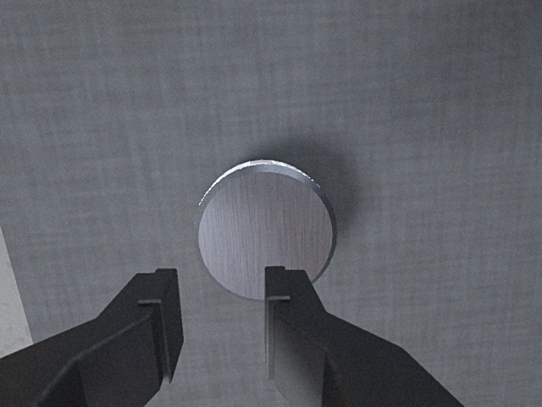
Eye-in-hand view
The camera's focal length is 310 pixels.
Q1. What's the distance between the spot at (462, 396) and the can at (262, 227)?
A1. The distance separating the spot at (462, 396) and the can at (262, 227) is roughly 0.230 metres.

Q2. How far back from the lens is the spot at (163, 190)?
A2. The range from the camera to the spot at (163, 190) is 0.204 metres.

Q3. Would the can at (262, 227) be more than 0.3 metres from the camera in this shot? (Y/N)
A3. N

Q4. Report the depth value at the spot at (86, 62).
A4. The scene depth at the spot at (86, 62) is 0.185 metres.

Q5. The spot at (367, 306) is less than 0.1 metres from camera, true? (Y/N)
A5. N

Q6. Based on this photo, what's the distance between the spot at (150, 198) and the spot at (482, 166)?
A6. Going straight from the spot at (150, 198) to the spot at (482, 166) covers 0.225 metres.

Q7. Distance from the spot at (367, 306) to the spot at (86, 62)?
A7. The distance from the spot at (86, 62) to the spot at (367, 306) is 0.246 metres.

